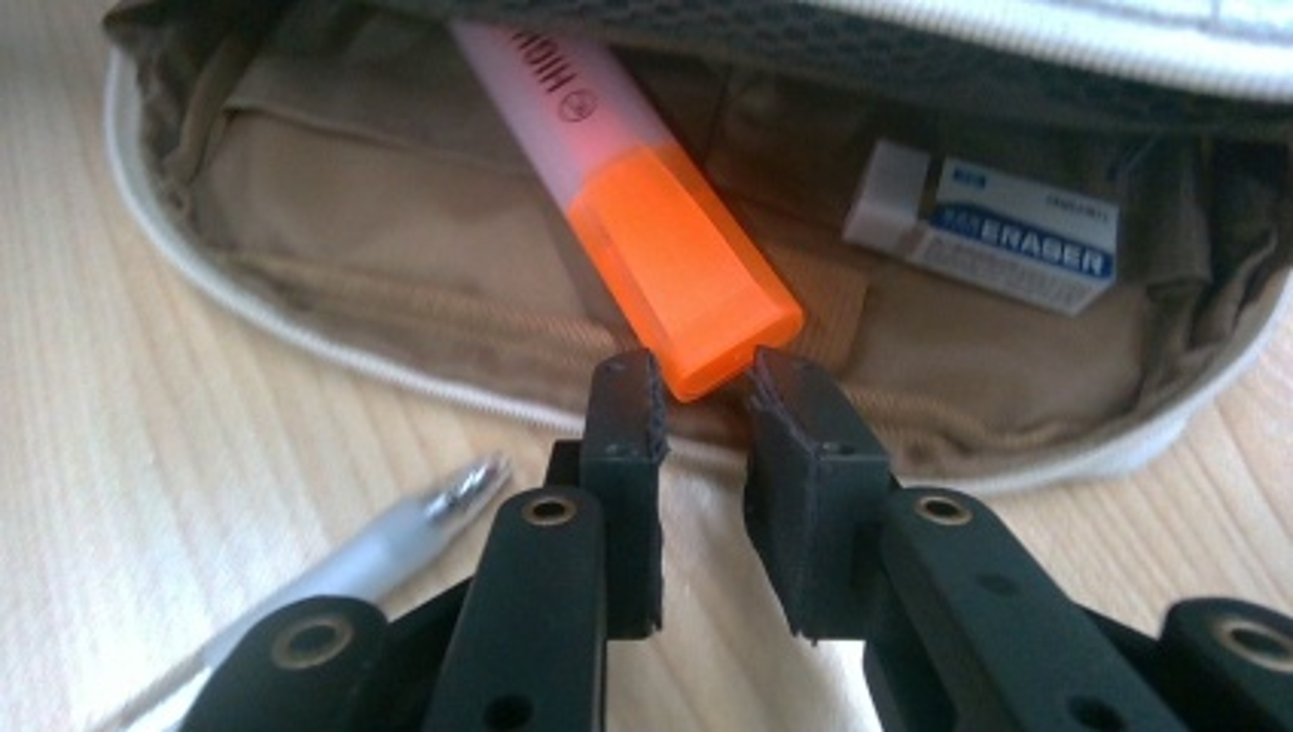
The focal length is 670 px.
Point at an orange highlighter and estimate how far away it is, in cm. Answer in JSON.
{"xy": [657, 260], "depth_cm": 9.3}
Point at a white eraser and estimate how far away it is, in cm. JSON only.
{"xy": [1001, 230], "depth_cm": 11.2}
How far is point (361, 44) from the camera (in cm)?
15.2
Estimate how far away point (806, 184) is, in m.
0.131
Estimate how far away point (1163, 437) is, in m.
0.108
